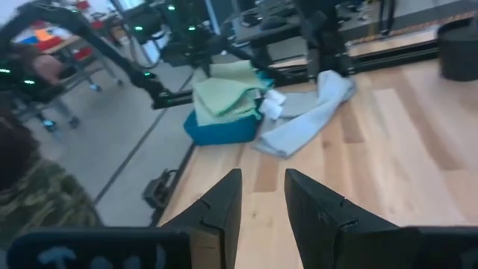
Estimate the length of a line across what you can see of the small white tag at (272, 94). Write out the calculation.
Real size ≈ 5.0 cm
Edges: (266, 91), (283, 101)
Size in pixels = √((283 - 266)² + (101 - 91)²) = 20 px
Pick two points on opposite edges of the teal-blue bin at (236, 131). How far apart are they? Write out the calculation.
Real size ≈ 18.2 cm
Edges: (183, 127), (256, 132)
Size in pixels = √((256 - 183)² + (132 - 127)²) = 73 px
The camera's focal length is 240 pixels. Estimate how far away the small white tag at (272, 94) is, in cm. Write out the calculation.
Distance = focal length · real size / size in pixels = 240 · 5.0 / 20 = 60.0 cm
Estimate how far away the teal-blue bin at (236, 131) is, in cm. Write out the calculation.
Distance = focal length · real size / size in pixels = 240 · 18.2 / 73 = 59.8 cm
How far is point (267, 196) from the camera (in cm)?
44.9
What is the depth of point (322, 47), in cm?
65.4
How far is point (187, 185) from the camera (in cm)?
53.9
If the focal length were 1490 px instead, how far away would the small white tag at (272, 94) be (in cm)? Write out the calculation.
Distance = focal length · real size / size in pixels = 1490 · 5.0 / 20 = 372.5 cm
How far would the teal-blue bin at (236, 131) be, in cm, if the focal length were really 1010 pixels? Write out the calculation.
Distance = focal length · real size / size in pixels = 1010 · 18.2 / 73 = 251.8 cm
